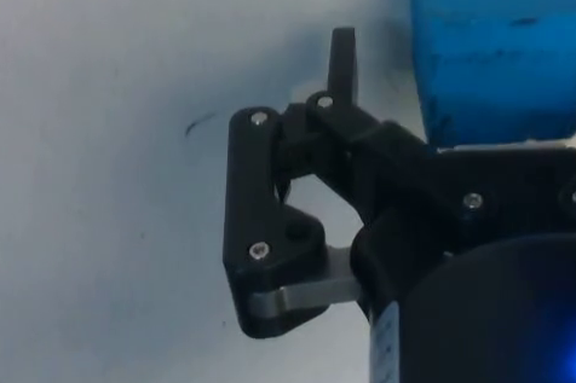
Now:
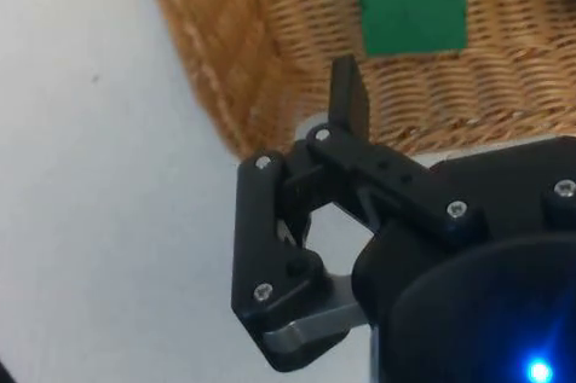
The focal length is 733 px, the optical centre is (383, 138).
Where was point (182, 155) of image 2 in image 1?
out of view
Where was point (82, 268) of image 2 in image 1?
out of view
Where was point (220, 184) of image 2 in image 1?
out of view
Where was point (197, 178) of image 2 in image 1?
out of view
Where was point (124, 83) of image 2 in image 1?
out of view
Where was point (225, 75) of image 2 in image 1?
out of view
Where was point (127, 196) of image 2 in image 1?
out of view
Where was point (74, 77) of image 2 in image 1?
out of view
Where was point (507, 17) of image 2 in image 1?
out of view
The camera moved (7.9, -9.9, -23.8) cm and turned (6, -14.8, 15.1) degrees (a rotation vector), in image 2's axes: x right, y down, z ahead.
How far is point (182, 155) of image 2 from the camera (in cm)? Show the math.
Same point in image 1: out of view, so can't triangulate
Estimated depth ≈ 45.8 cm
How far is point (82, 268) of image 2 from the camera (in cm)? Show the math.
Same point in image 1: out of view, so can't triangulate
Estimated depth ≈ 51.0 cm
